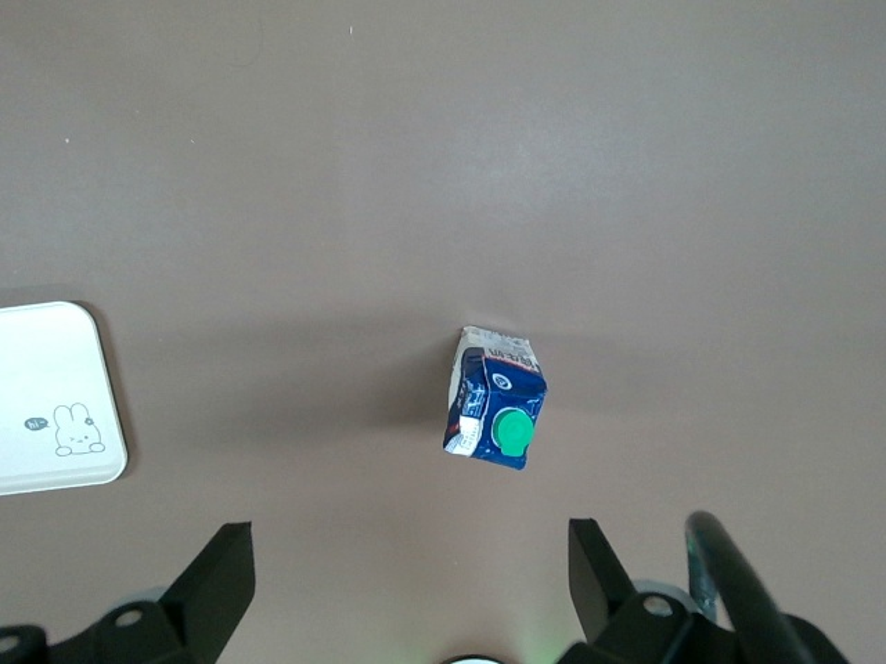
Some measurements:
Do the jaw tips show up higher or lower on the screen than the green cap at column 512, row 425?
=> In the camera image, the jaw tips appear lower than the green cap at column 512, row 425.
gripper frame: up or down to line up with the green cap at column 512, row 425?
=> It's down in the gripper's frame.
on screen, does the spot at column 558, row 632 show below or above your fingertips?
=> In the picture, the spot at column 558, row 632 is below the fingertips.
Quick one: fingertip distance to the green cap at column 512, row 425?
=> My estimate: 257 mm.
